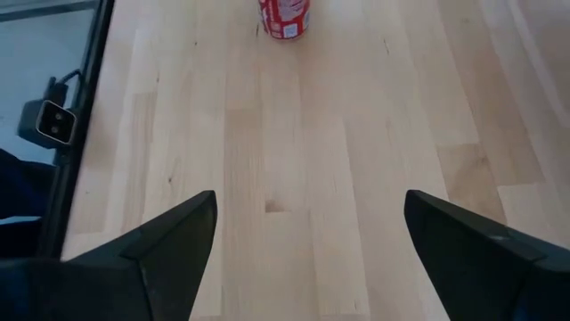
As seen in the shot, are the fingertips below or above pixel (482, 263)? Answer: In the shot, the fingertips are above pixel (482, 263).
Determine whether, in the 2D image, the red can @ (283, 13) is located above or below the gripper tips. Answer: In the 2D image, the red can @ (283, 13) is above the gripper tips.
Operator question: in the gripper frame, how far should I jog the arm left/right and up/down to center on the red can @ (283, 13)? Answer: Move 0.011 m left and 0.100 m up.
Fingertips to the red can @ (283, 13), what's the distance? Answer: That's about 0.308 m.
